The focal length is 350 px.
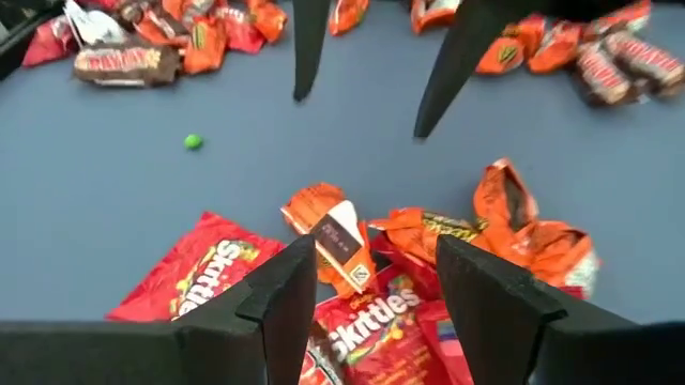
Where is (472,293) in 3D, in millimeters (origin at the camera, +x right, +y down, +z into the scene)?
(30, 23, 81)

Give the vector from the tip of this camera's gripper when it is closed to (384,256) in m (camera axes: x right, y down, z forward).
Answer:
(0.013, 0.017, 0.096)

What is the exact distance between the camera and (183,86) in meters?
0.323

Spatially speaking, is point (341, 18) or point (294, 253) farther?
point (341, 18)

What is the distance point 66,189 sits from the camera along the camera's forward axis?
24.9cm

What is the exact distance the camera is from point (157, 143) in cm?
27.7

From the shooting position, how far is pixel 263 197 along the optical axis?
24.1cm

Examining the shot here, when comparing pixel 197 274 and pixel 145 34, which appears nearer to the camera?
pixel 197 274

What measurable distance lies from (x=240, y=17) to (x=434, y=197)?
292 mm

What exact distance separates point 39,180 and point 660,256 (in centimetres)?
42.5

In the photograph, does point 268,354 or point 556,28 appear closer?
point 268,354

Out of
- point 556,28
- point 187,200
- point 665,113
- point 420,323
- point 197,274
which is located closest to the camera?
point 420,323

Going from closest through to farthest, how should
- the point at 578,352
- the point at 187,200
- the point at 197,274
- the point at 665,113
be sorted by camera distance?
the point at 578,352 → the point at 197,274 → the point at 187,200 → the point at 665,113

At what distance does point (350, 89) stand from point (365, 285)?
0.199 m

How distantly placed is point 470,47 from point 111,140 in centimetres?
28.0

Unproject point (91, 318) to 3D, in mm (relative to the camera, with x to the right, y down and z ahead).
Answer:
(-142, 68, 191)

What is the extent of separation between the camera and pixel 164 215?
9.20 inches

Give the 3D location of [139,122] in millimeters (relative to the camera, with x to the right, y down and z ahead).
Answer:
(-175, -63, 293)

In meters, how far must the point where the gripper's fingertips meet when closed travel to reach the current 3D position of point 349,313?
0.083

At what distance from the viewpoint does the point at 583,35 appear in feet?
1.086

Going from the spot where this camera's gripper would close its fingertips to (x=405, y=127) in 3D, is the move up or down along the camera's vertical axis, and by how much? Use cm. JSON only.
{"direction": "up", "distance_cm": 7.5}

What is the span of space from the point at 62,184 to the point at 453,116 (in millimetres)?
307

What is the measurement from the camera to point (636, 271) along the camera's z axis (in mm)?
202

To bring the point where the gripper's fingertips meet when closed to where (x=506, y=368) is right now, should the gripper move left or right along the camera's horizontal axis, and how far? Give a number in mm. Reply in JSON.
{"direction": "right", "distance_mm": 22}

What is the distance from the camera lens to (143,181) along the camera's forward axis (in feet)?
0.828

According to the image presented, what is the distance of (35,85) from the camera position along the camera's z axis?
330mm

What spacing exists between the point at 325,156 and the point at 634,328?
23.2 centimetres
